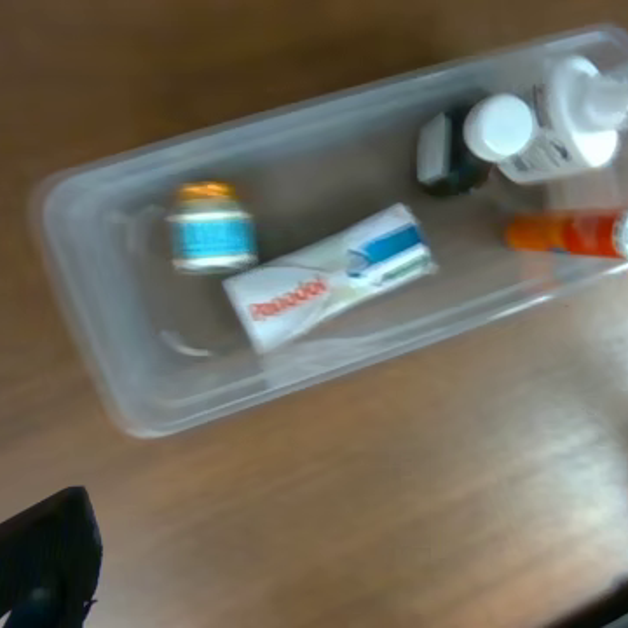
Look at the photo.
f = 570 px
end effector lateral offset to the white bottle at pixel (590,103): 11 centimeters right.
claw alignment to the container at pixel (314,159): 4 centimeters left / 0 centimeters up.
